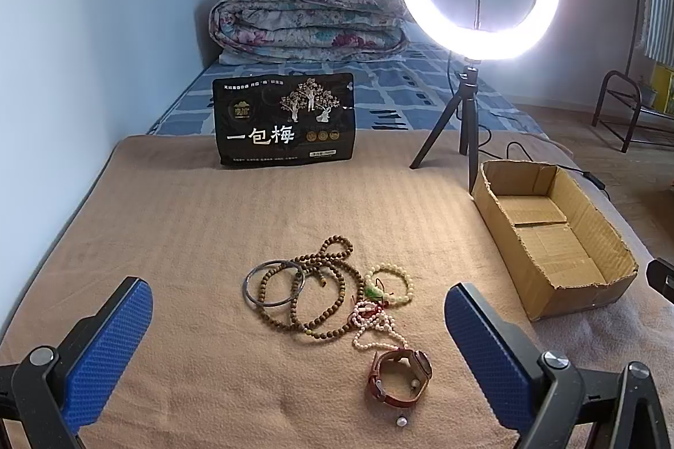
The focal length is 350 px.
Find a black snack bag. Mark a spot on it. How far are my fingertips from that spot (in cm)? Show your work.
Where the fingertips would meet: pixel (295, 274), depth ≈ 13.1 cm
Black snack bag: pixel (285, 122), depth ≈ 58.1 cm
Forward = object depth − fingertip depth = 58.1 − 13.1 = 45.0 cm
Right of the fingertips ≈ -1.6 cm
Down from the fingertips ≈ -13.4 cm
Straight-line distance = √(forward² + right² + down²) = √(45.0² + (-1.6)² + (-13.4)²) = 47.0 cm
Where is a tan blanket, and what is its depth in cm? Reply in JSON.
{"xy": [191, 233], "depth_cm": 46.8}
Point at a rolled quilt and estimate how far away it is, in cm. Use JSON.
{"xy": [308, 16], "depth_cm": 113.6}
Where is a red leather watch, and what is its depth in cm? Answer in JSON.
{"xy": [400, 379], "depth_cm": 28.6}
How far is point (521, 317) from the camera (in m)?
0.322
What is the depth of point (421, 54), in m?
1.353
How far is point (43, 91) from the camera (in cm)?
42.1
